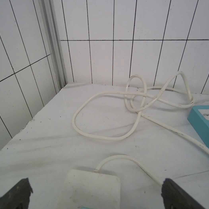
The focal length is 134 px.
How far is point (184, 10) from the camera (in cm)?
31.1
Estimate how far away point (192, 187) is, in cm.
18.9
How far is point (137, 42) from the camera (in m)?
0.376
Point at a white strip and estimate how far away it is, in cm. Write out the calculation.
Pixel: (80, 195)
Opposite edges: (59, 198), (120, 199)
Apparent span = sqrt((120 - 59)^2 + (199 - 198)^2) = 61 px
Real span ≈ 7.3 cm
Depth = focal length * real span / apparent span = 134 * 7.3 / 61 = 16.0 cm
